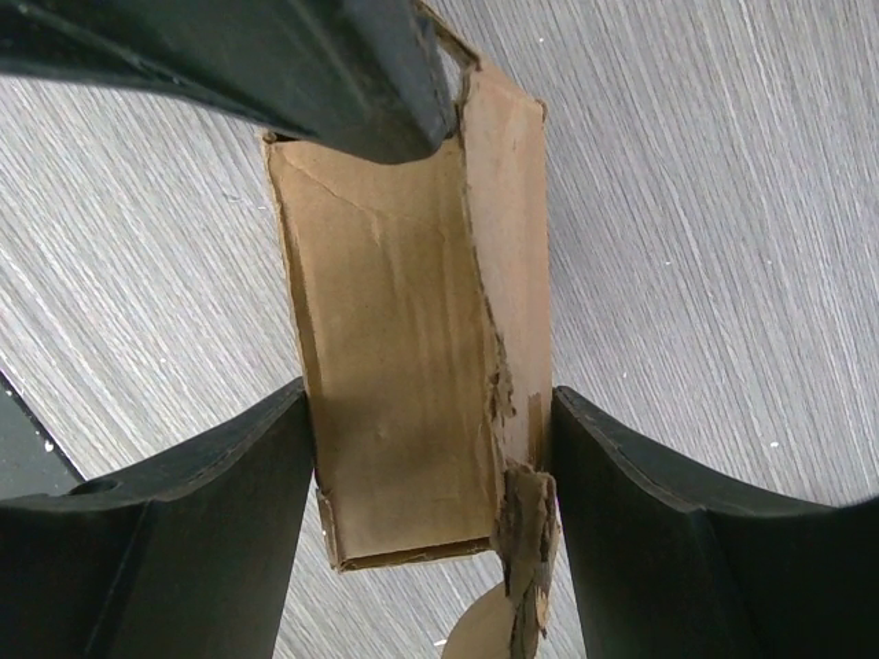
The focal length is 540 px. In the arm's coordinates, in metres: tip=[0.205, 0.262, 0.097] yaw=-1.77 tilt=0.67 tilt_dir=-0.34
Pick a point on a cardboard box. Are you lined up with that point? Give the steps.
Cardboard box: pixel (416, 261)
Going straight down, the gripper lands at: (431, 393)
Offset right in the picture ~ -0.007 m
Offset up in the picture ~ 0.038 m
Picture right, in the arm's axes = (cos(yaw), sin(yaw)) = (cos(-1.77), sin(-1.77)) = (-0.198, -0.980)
Picture up, in the arm's axes = (-sin(yaw), cos(yaw)) = (0.980, -0.198)
Move = offset right * picture right + offset up * picture up = -0.007 * (-0.198, -0.980) + 0.038 * (0.980, -0.198) = (0.039, -0.001) m
Goal = tip + move = (0.205, 0.262) + (0.039, -0.001) = (0.244, 0.261) m
Length of the move = sqrt(0.039**2 + (-0.001)**2) = 0.039 m
Lined up (within 0.02 m)? 0.039 >= 0.02, so no
